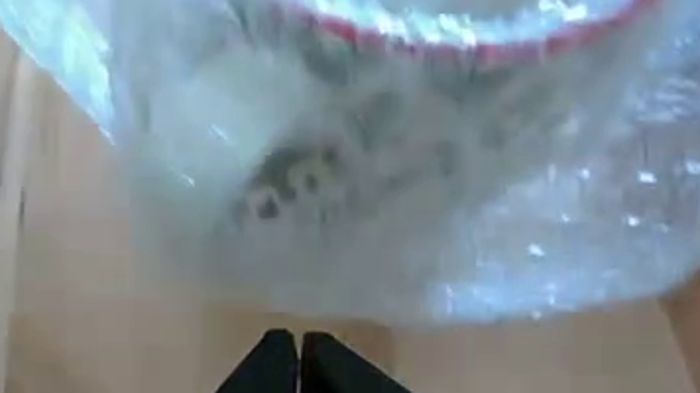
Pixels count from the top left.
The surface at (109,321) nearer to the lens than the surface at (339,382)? no
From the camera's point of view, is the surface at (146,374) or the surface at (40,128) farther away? the surface at (40,128)
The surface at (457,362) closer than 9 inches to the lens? yes
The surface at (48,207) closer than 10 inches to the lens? yes
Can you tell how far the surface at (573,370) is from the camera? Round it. 6 inches
